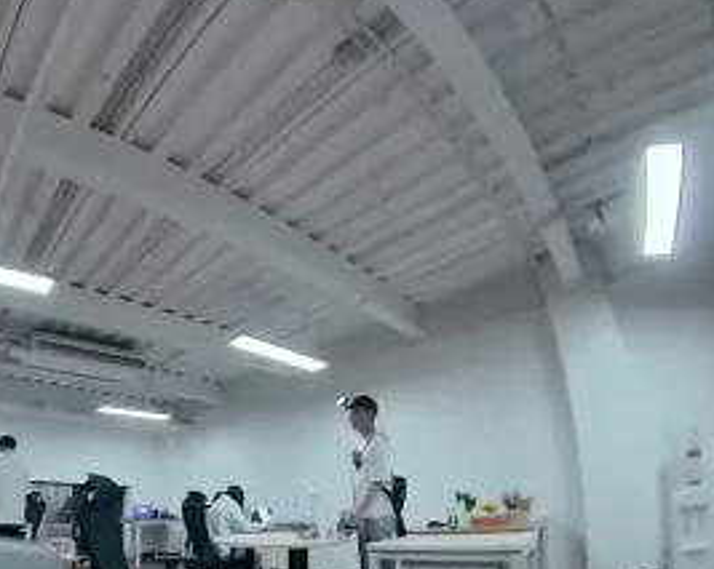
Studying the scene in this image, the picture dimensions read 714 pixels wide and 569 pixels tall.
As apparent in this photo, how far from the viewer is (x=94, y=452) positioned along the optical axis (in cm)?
378.4

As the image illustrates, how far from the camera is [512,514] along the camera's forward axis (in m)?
2.829

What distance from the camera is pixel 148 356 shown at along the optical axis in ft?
13.711

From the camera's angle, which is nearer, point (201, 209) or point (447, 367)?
point (201, 209)

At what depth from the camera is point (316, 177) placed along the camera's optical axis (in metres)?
2.612

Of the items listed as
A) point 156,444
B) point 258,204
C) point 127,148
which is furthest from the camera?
point 156,444

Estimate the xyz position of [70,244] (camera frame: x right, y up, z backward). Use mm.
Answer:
(-1981, 412, -2476)

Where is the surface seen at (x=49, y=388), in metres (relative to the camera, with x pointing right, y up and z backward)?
(-3.467, -1.052, -3.605)

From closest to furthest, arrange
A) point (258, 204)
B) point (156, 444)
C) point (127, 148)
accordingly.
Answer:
1. point (127, 148)
2. point (258, 204)
3. point (156, 444)

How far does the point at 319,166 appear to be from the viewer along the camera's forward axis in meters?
2.547

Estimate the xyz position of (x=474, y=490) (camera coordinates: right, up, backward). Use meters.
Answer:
(1.147, -1.715, -3.456)

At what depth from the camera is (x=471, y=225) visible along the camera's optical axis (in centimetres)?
333.6

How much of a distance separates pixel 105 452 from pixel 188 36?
4.453m

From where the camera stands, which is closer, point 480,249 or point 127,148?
point 127,148

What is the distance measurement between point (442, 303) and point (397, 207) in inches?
61.54

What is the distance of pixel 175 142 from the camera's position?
6.957 feet

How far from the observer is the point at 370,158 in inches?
101.56

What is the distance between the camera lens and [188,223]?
227.8 centimetres

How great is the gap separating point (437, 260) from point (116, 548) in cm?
322.7

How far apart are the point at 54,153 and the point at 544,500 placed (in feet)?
13.554

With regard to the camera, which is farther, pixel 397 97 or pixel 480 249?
pixel 480 249

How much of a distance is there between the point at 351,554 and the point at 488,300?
9.225 ft

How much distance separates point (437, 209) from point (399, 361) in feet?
5.757
